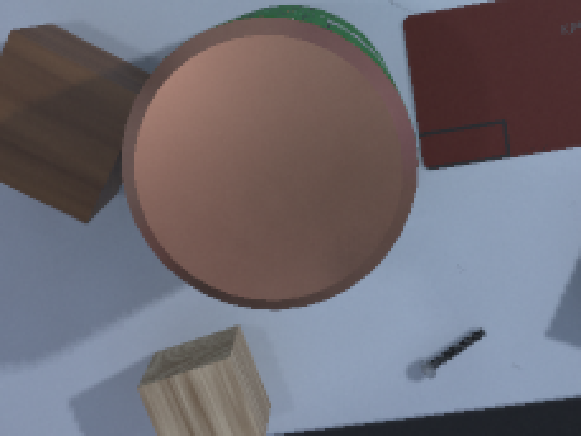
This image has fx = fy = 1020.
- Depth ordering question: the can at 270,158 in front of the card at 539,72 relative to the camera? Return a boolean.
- true
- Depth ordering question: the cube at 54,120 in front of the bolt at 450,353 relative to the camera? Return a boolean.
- true
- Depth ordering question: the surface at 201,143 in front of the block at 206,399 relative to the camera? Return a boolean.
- true
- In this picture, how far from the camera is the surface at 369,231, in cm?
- approximately 25.3 cm
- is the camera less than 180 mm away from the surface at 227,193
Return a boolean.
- false
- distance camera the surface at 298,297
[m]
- approximately 0.258 m
